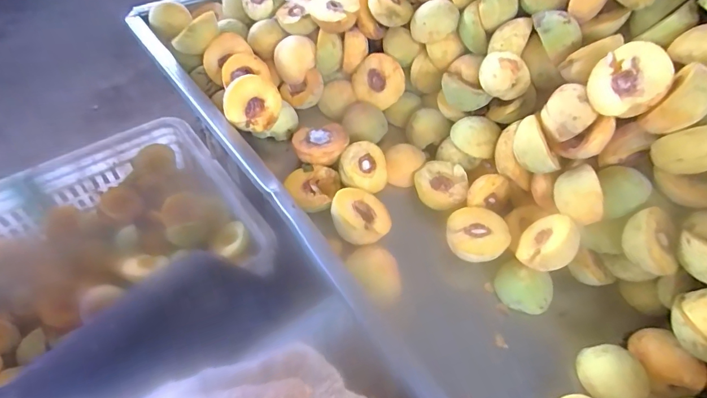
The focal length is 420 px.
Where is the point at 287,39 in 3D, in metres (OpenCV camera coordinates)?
(-0.093, -0.222, 0.590)

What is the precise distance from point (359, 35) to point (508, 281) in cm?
38.2

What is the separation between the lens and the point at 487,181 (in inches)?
19.70

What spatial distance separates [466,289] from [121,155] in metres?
0.62

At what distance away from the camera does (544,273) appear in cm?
44.8

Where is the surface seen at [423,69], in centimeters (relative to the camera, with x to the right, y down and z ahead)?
(9.6, -17.9, 58.3)

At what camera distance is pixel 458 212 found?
49.3 centimetres

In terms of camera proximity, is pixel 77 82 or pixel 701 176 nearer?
pixel 701 176

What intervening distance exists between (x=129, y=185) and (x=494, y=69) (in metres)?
0.62

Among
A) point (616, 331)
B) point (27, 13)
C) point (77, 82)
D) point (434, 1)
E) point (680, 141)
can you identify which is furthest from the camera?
point (27, 13)

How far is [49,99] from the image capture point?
118.2 centimetres

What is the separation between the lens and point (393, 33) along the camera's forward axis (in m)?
0.58

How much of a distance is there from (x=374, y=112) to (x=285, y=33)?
17.2cm

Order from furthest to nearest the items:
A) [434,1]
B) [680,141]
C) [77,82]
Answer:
1. [77,82]
2. [434,1]
3. [680,141]

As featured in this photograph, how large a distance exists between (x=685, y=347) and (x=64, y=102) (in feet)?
4.67

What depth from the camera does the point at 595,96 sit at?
1.384 ft

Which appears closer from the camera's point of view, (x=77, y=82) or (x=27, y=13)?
(x=77, y=82)

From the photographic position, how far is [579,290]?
0.48 meters

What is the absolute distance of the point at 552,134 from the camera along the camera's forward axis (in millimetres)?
437

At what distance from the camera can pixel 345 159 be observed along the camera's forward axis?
51.9 centimetres

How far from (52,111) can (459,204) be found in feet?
3.90

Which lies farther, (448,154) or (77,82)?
(77,82)

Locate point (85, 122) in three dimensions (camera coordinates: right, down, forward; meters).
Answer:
(-0.733, -0.208, 1.154)
